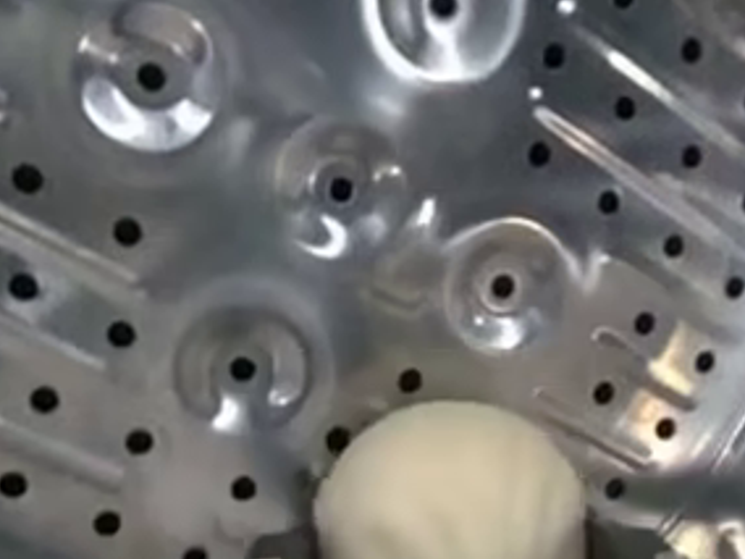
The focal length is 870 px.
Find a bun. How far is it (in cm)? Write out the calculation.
Location: (444, 502)
Edges: (313, 517), (586, 517)
Apparent size = 586 - 313 = 273 px
Physical size ≈ 7.0 cm
Depth = focal length × physical size / apparent size = 870 × 7.0 / 273 = 22.3 cm
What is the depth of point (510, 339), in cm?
22.7
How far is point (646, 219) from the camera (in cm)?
22.9
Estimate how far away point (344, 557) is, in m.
0.21
